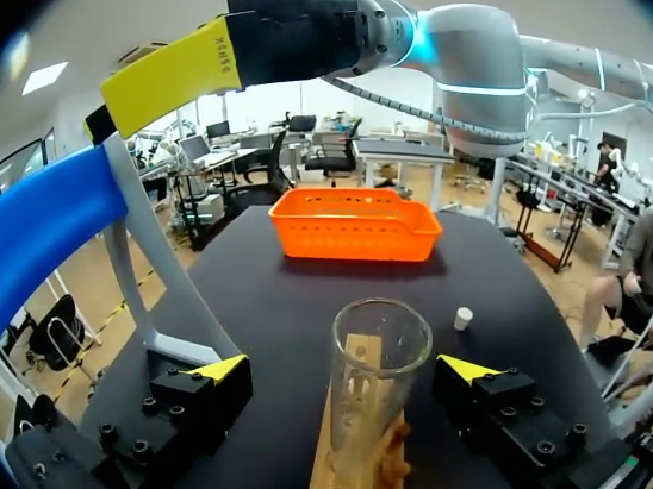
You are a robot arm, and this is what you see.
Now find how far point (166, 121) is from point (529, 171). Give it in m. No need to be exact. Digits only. 6.3
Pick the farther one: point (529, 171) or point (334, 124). point (334, 124)
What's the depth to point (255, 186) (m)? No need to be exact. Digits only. 1.5
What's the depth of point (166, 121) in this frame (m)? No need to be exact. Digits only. 4.3
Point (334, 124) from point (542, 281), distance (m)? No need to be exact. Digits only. 3.6
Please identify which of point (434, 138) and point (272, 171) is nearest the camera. point (272, 171)
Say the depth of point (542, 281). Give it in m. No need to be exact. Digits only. 1.5
